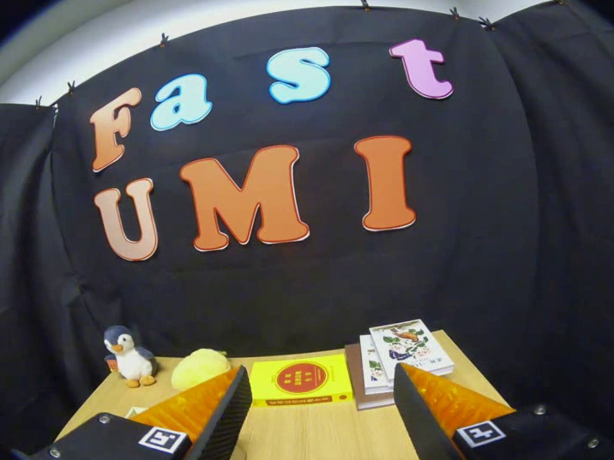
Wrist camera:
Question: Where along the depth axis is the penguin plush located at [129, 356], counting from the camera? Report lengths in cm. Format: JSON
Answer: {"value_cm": 63.6}

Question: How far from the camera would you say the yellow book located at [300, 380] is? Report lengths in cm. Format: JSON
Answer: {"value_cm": 59.4}

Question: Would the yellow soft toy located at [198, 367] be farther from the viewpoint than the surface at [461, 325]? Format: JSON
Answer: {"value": false}

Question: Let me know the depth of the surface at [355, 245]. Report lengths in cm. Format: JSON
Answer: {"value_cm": 82.1}

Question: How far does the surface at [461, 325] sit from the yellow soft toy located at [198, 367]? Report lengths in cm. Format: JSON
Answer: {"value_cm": 85.0}

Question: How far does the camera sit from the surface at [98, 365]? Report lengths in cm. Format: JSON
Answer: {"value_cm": 85.3}

